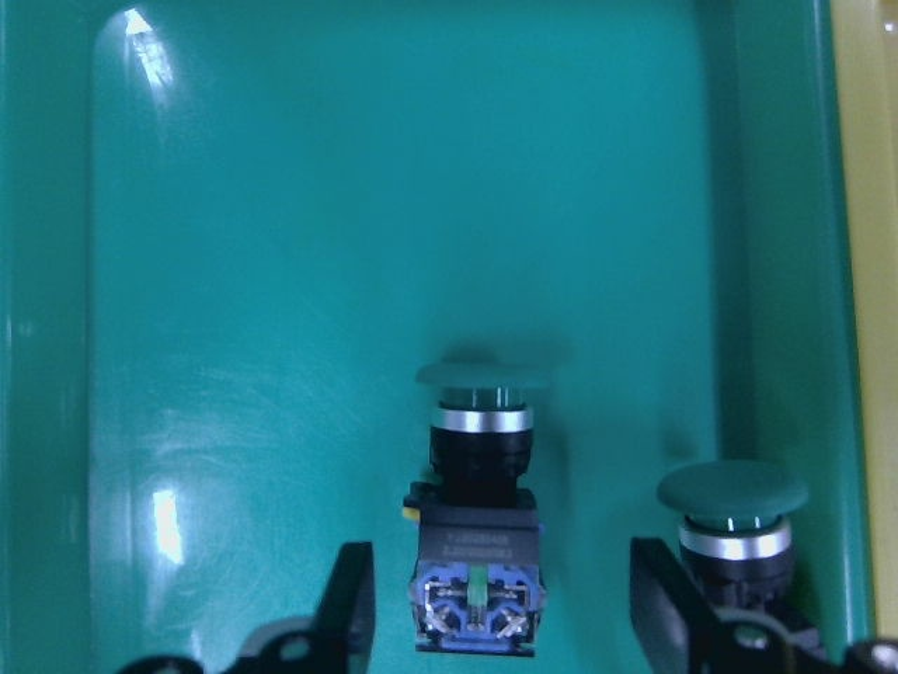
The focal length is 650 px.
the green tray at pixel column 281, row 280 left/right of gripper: Left
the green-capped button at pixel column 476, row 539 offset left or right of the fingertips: 6 mm left
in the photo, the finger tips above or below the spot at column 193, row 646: Above
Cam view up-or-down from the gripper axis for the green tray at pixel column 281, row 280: Up
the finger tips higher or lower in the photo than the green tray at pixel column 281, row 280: Lower
